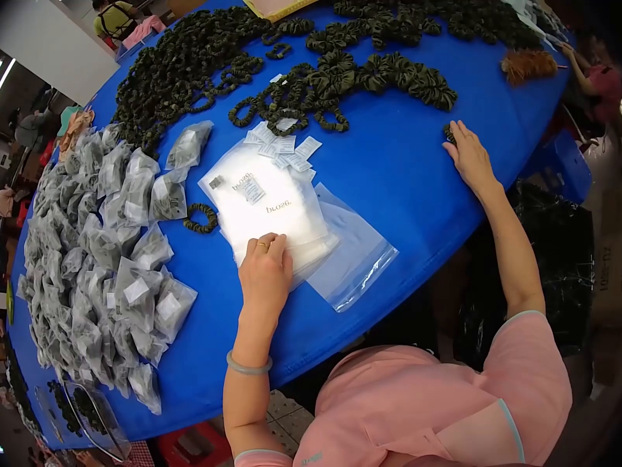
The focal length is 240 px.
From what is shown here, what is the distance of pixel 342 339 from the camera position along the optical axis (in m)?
0.363

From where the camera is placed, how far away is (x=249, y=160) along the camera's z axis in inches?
17.31

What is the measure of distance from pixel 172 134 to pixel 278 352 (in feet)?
1.869

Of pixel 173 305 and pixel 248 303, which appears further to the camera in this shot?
pixel 173 305

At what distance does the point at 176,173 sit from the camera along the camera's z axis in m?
0.430

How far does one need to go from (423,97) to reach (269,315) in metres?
0.519

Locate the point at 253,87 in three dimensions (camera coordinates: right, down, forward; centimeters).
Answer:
(-13.5, -35.6, 49.3)

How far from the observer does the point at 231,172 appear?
44.3 cm

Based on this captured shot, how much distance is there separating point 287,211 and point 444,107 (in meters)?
0.404

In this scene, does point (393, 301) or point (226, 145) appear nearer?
point (393, 301)

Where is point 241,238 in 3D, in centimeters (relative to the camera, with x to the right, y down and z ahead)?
(-12.1, 0.8, 40.5)

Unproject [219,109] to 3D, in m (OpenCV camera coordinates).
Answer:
(-0.215, -0.300, 0.487)

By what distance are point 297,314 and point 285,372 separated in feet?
0.363

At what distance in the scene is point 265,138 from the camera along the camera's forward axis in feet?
1.445

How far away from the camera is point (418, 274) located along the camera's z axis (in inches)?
14.37

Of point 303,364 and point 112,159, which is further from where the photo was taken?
point 112,159

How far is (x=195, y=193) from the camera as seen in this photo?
1.473 feet

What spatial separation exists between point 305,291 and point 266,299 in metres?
0.089

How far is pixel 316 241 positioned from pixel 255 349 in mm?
190

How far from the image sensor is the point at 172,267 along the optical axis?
1.367 feet

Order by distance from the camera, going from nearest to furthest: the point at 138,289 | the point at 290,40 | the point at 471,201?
1. the point at 138,289
2. the point at 471,201
3. the point at 290,40

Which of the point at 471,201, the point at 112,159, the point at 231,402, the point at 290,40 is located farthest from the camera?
the point at 290,40

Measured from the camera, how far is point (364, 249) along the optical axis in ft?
1.240
